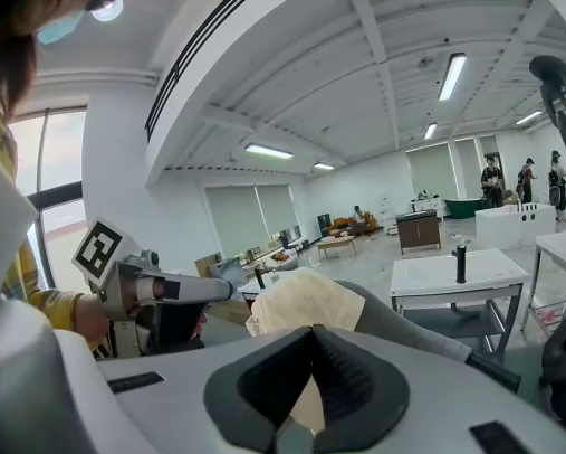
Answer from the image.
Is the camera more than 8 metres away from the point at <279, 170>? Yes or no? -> No.
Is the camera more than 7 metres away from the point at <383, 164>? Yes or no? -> No.
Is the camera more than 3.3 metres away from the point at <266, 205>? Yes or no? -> Yes.
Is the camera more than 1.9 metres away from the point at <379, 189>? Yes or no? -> Yes.
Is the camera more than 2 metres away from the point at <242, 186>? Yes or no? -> Yes.
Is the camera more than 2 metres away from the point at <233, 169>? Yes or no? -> Yes.
